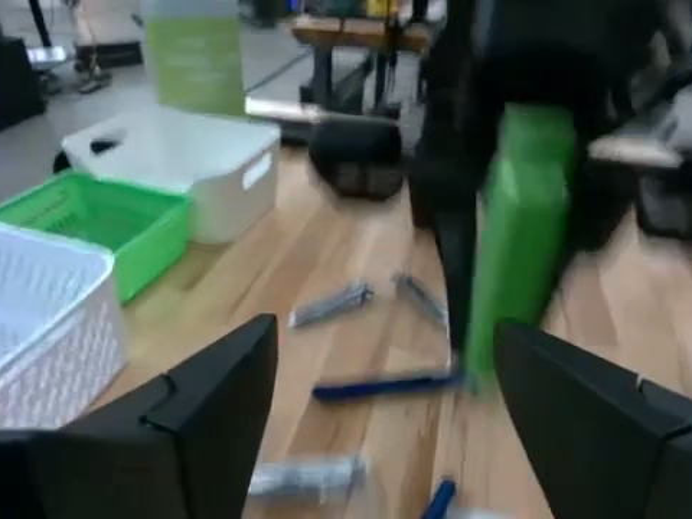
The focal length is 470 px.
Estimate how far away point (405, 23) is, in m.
1.509
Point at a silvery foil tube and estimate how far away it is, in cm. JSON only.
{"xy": [353, 296], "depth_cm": 39.7}
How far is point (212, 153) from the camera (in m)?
0.556
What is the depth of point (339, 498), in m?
0.263
